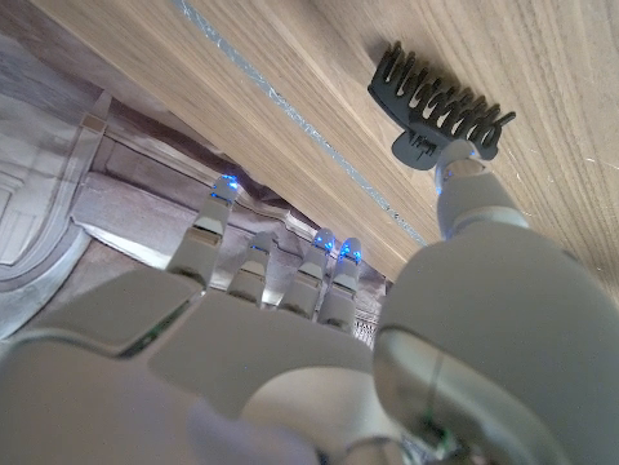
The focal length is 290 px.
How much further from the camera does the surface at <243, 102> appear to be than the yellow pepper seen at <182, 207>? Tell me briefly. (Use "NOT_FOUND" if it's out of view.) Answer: NOT_FOUND
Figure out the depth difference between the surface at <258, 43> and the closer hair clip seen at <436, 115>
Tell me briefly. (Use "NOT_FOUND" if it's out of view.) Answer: Something like 0.062 m.
